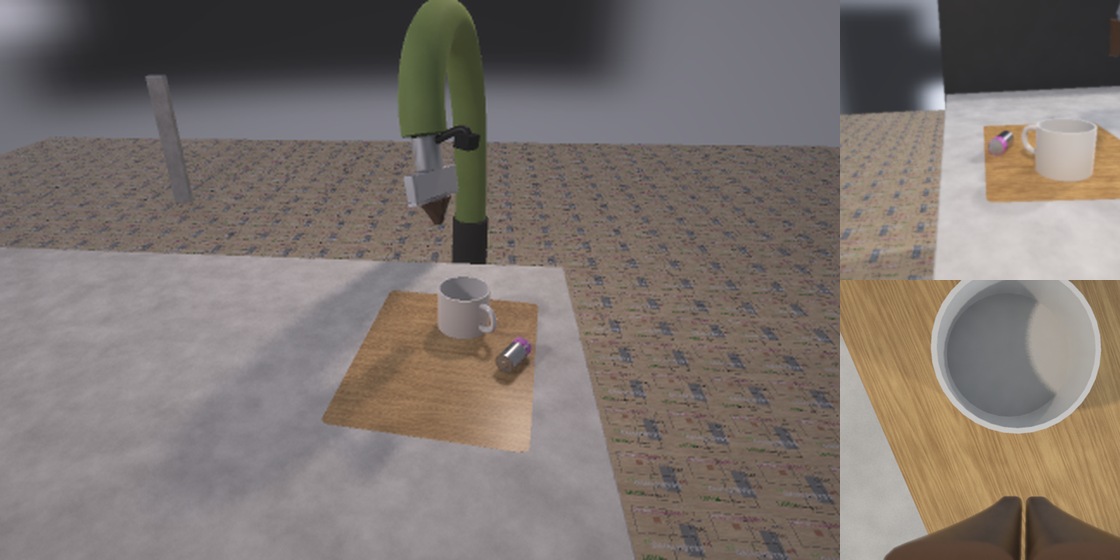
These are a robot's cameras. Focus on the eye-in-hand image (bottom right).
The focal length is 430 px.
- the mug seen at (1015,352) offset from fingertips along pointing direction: 18.6 centimeters
